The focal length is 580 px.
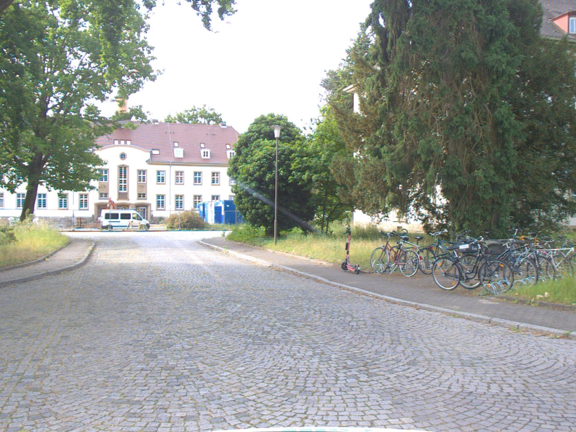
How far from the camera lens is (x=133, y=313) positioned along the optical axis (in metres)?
9.30

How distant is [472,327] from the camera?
28.0ft

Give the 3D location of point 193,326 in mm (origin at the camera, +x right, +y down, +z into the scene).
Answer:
(-1323, 1476, 8166)

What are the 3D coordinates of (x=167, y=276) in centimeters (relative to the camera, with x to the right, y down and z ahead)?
(-315, 150, 1523)

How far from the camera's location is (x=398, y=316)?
926cm

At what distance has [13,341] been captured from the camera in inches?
288

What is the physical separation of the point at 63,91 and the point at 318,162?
50.2 feet

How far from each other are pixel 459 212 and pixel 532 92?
9.39 metres

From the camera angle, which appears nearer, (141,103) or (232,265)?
(232,265)

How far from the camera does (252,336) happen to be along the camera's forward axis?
750 cm

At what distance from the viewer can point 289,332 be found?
7.77 metres

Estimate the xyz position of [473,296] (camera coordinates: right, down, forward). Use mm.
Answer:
(3654, 1519, 11429)

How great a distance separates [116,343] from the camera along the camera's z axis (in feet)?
23.3

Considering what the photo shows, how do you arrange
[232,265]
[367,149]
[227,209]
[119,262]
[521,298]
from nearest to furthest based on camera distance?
[521,298], [232,265], [119,262], [367,149], [227,209]

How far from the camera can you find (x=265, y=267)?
725 inches

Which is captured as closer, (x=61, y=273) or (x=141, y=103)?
(x=61, y=273)

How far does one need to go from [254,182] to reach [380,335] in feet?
73.7

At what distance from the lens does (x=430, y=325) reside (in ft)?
27.7

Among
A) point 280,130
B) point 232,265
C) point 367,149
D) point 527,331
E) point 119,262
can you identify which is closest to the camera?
point 527,331

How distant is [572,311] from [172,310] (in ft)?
21.8

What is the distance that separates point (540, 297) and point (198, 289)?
22.2 ft

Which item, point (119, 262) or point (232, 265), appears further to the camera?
point (119, 262)

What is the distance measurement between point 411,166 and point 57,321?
15285 millimetres
